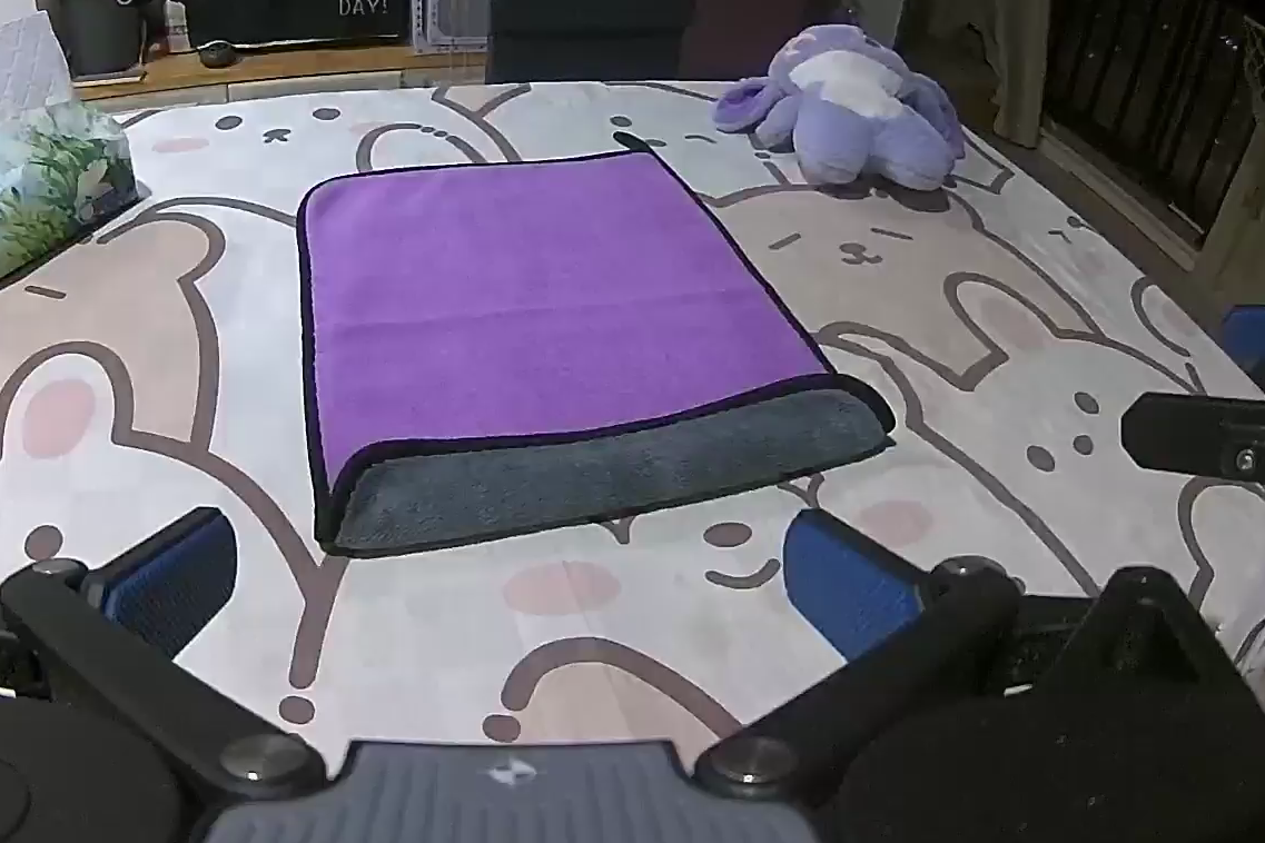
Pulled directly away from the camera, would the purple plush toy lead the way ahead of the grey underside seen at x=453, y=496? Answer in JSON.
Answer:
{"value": "yes"}
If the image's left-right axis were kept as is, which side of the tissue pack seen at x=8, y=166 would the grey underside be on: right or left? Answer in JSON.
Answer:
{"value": "right"}
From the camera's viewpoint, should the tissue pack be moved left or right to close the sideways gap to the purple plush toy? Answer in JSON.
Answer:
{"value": "right"}
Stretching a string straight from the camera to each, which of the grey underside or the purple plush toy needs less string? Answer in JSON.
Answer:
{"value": "the grey underside"}
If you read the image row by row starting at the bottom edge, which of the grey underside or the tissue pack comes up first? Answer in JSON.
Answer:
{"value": "the grey underside"}
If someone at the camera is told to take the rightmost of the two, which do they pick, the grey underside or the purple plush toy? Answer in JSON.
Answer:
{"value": "the purple plush toy"}
